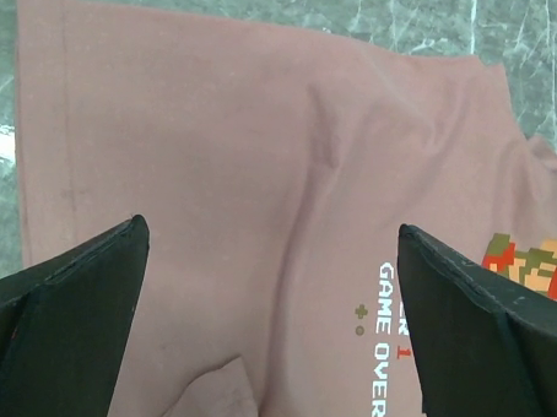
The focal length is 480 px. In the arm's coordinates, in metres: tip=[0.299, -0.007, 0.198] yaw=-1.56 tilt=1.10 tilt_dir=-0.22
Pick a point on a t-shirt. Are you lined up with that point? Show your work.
T-shirt: at (274, 151)
Spot straight below the gripper: (168, 244)
Gap right in the image ≈ 0.072 m
Gap up in the image ≈ 0.068 m
Image right, in the arm's axes = (cos(yaw), sin(yaw)) = (cos(-1.56), sin(-1.56)) = (0.011, -1.000)
Image up, in the arm's axes = (-sin(yaw), cos(yaw)) = (1.000, 0.011)
Move = gap right × image right + gap up × image up = 0.072 × (0.011, -1.000) + 0.068 × (1.000, 0.011) = (0.069, -0.071) m
Target = tip + move = (0.299, -0.007) + (0.069, -0.071) = (0.368, -0.078) m
Length of the move = √(0.069² + (-0.071)²) = 0.099 m
Lined up (within 0.02 m)? 0.099 ≥ 0.02, so no
